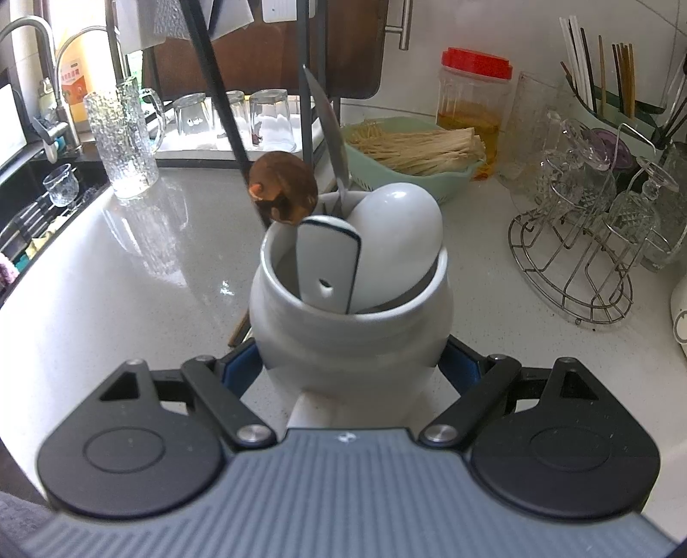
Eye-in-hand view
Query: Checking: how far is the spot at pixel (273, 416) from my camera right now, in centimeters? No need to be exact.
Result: 18 centimeters.
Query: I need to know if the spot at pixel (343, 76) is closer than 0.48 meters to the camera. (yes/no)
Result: Yes.
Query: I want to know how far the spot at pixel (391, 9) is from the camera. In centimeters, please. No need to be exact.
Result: 30 centimeters.
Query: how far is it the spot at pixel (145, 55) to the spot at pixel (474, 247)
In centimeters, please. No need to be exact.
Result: 53 centimeters.
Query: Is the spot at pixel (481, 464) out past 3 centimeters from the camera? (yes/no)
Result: Yes.
